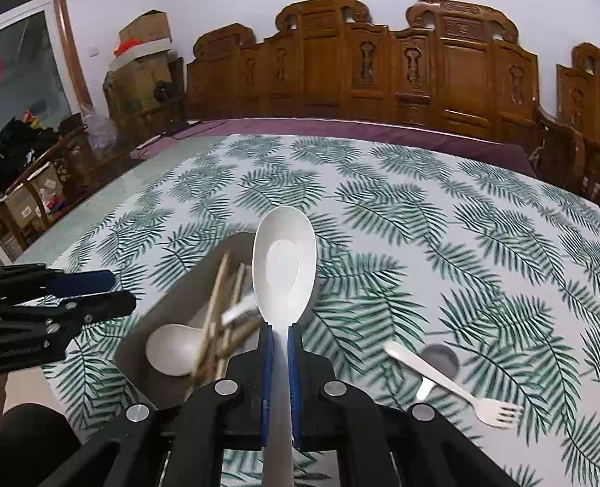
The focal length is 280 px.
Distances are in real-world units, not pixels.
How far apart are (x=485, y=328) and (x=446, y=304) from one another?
2.14 inches

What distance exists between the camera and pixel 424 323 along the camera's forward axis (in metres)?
0.266

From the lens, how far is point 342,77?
122.2 centimetres

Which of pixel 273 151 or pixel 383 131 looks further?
pixel 383 131

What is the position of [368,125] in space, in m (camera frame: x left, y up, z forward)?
(-0.310, 0.525, 1.162)

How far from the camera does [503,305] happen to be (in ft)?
0.867

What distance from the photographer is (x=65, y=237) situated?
0.540 meters

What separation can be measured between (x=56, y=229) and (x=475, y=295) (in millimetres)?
958

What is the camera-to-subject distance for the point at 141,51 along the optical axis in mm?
1386

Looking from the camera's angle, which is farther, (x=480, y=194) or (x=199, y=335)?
(x=480, y=194)

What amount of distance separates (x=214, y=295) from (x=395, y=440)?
259 mm

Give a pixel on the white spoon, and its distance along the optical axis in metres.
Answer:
(283, 266), 0.141 metres

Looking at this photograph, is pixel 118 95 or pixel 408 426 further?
pixel 118 95

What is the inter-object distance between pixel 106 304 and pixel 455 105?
1.348m

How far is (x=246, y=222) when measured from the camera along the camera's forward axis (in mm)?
452

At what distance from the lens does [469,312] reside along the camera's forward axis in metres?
0.268

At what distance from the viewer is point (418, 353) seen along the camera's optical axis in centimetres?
24.1

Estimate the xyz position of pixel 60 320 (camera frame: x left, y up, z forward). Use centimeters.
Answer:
(13.2, -4.0, 11.0)
